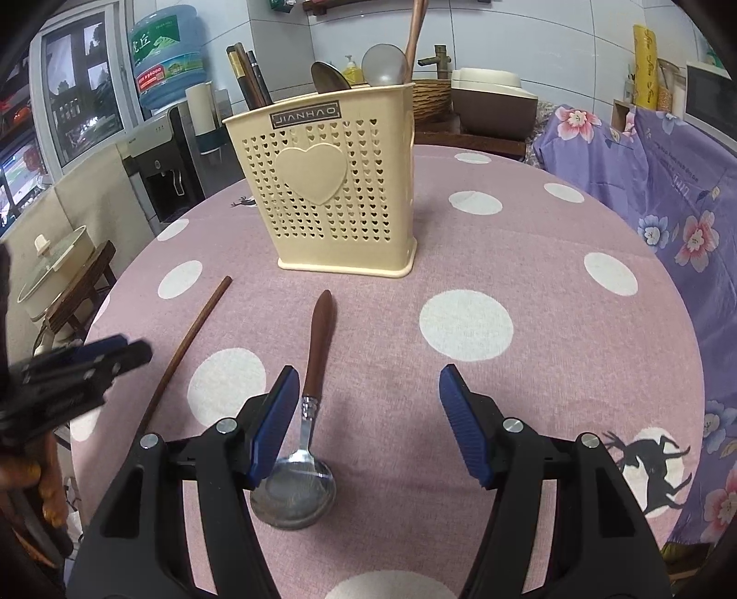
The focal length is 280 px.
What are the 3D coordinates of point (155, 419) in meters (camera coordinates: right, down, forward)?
(-0.169, 0.096, 0.160)

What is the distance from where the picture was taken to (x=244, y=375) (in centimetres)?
18.7

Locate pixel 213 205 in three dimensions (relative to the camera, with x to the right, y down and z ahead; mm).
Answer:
(-291, -171, 449)

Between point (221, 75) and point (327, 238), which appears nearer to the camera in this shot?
point (327, 238)

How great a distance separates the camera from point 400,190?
0.623ft

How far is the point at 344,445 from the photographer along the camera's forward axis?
0.479 feet

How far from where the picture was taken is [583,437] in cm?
6.0

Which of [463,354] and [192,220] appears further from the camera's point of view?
[192,220]

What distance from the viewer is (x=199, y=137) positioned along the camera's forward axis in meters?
0.649

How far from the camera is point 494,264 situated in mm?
243

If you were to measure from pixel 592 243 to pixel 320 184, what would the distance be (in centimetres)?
30.1

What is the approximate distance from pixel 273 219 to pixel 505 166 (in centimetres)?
41.7

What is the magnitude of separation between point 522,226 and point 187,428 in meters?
0.375

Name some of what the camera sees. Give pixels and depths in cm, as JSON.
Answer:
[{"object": "utensil holder", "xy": [332, 194], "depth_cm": 19.9}, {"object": "spoon", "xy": [308, 414], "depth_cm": 15.8}]

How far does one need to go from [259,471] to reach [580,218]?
16.40 inches

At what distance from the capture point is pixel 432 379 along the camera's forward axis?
0.561 ft

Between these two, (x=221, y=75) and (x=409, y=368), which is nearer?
(x=409, y=368)

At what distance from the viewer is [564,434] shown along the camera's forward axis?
4.97 inches
